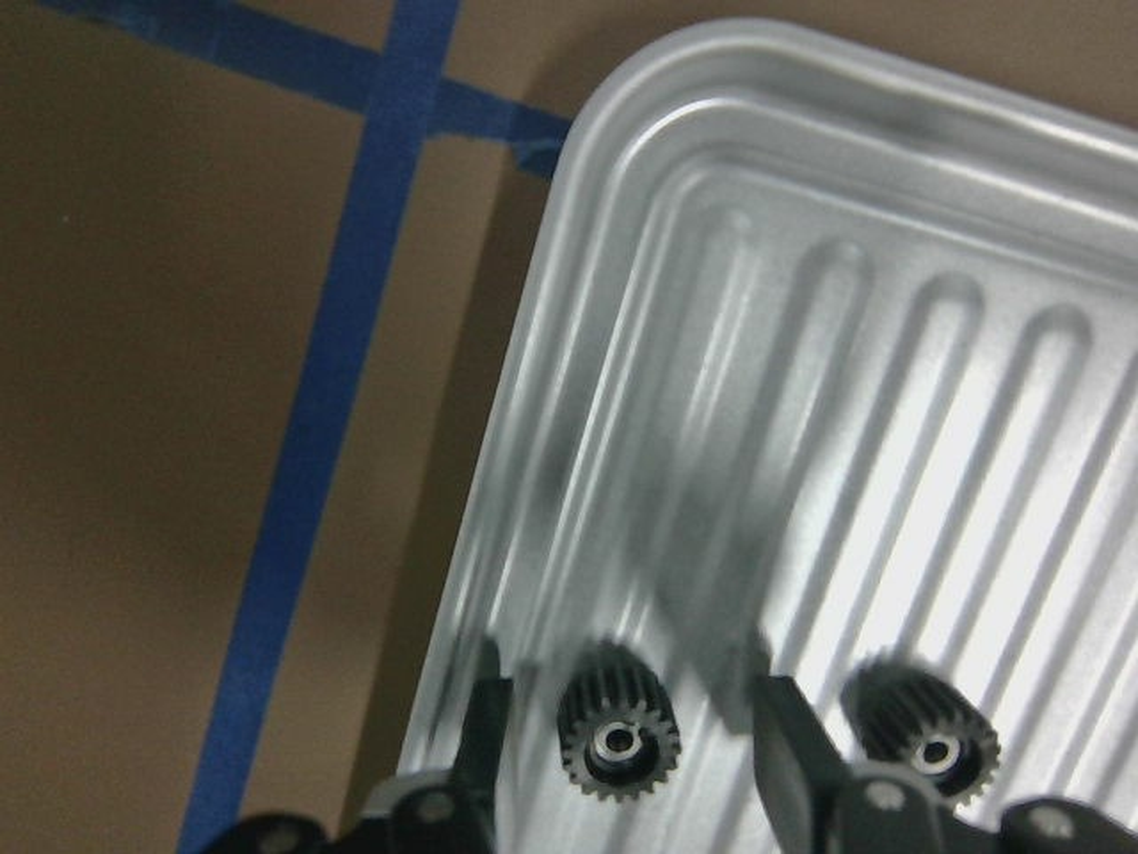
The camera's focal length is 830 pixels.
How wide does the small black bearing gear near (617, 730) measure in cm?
2.1 centimeters
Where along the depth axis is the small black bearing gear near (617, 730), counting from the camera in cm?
14.9 centimeters
